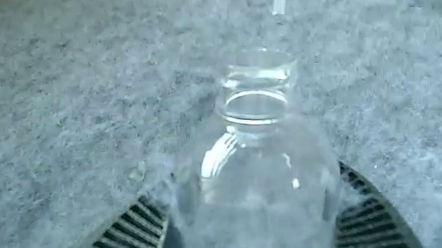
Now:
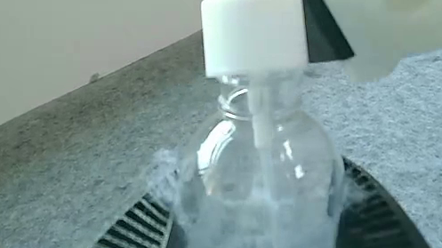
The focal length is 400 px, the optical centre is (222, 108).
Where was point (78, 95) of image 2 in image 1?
out of view
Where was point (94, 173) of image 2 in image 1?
[29, 32]
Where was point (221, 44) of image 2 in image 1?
moved
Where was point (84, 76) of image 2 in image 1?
out of view
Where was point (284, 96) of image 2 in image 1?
moved
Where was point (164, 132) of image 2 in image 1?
out of view
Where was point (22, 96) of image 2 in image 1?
out of view
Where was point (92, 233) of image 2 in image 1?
[33, 96]
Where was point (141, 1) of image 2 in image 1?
out of view
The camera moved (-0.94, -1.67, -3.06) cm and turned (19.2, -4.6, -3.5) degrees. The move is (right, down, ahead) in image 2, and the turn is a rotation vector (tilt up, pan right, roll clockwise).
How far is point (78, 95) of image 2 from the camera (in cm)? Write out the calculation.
Same point in image 1: out of view, so can't triangulate
Depth by eye ~ 48.4 cm
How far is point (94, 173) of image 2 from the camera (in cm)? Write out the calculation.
Same point in image 1: (29, 32)
Lens distortion: small
Corrected for the turn = (29, 32) rotated by (-19.2, 4.6, 3.5) degrees = (70, 157)
Parallax in x = 70 - 94 = -24 px
Pixels from centre = 70 - 222 = -152 px
Depth = (focal length * move right - pixels from centre * move ahead) / parallax = (400 * (-0.94) - (-152) * (-3.06)) / (-24) = (-376 - 465.12) / (-24) = -841.12 / (-24) = 35.0 cm
